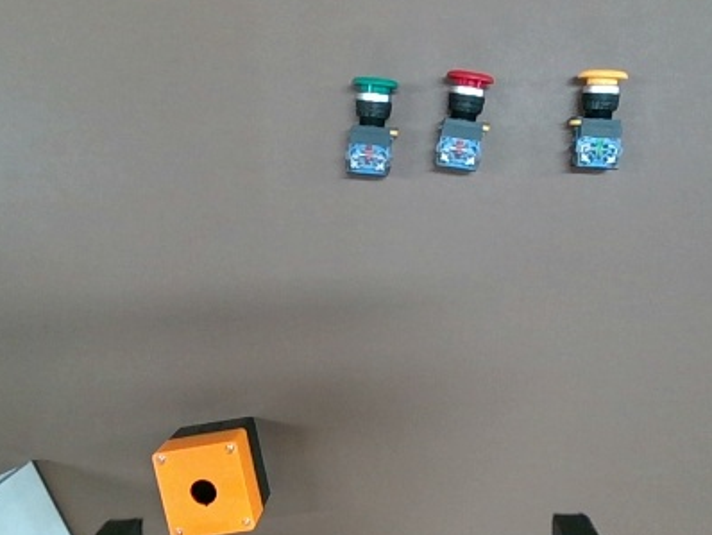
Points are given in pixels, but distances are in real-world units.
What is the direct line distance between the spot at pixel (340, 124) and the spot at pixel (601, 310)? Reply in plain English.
Straight line: 273mm.
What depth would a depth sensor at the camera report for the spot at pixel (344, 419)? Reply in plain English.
About 617mm.
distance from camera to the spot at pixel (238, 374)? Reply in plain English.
I'd say 621mm.
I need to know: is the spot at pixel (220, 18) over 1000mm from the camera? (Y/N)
N
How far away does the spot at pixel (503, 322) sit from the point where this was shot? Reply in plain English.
Its depth is about 593mm.
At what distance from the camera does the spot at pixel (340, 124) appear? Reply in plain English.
Approximately 585mm.
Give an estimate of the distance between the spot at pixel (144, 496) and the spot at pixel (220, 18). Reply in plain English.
roughly 430mm
